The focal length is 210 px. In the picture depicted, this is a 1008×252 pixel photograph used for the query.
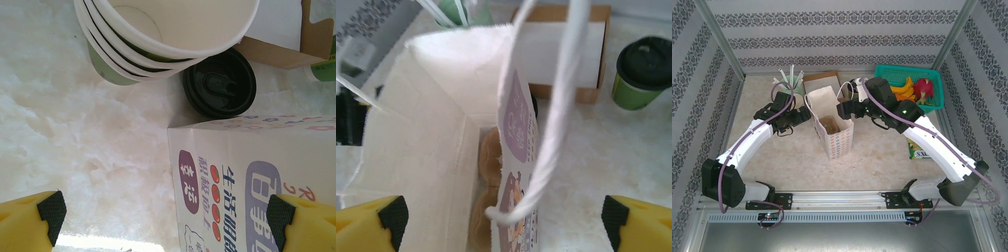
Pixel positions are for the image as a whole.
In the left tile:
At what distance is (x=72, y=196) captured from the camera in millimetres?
217

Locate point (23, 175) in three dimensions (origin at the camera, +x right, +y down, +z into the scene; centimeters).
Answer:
(-13.8, 4.6, 20.0)

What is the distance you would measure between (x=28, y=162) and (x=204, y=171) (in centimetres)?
17.1

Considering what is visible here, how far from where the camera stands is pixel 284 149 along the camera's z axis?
0.116 m

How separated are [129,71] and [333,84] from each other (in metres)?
0.413

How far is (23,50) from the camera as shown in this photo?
19.8 centimetres

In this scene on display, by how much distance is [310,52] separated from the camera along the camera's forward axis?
0.981ft

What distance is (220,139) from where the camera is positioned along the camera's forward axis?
165mm

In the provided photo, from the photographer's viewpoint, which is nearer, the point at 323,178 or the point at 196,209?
the point at 323,178

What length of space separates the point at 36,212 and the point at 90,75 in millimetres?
172

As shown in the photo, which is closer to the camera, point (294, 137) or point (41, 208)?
point (41, 208)

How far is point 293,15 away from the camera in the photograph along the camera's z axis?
30.7 cm

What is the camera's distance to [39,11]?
7.93 inches

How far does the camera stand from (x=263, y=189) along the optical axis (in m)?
0.130

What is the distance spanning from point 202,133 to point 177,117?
0.253 feet

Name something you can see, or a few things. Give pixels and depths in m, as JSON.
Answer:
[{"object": "desk", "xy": [105, 147], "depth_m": 0.228}]

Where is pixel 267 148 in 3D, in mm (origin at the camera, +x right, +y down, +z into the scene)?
(63, 13, 126)

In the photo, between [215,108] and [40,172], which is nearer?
[40,172]
